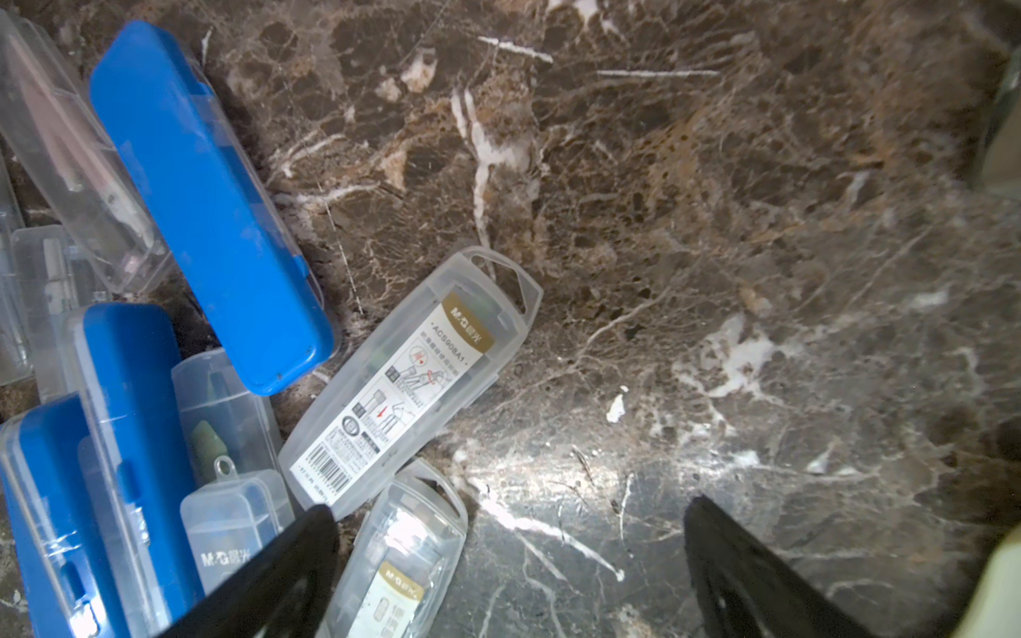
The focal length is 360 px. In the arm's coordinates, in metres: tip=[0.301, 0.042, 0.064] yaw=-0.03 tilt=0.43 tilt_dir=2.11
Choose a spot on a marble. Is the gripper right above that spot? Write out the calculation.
Marble: at (771, 353)
Spot straight below the gripper: (542, 433)
Offset right in the picture: about 0.080 m
Offset up in the picture: about 0.036 m
Picture right, in the arm's axes = (cos(yaw), sin(yaw)) = (cos(-0.03), sin(-0.03)) = (1.000, -0.030)
Picture up, in the arm's axes = (-sin(yaw), cos(yaw)) = (0.030, 1.000)
Move = offset right * picture right + offset up * picture up = 0.080 * (1.000, -0.030) + 0.036 * (0.030, 1.000) = (0.081, 0.034) m
New position = tip + move = (0.301, 0.042) + (0.081, 0.034) = (0.382, 0.076) m
Distance to move = sqrt(0.081^2 + 0.034^2) = 0.088 m
Lined up (within 0.02 m)? 0.088 >= 0.02, so no
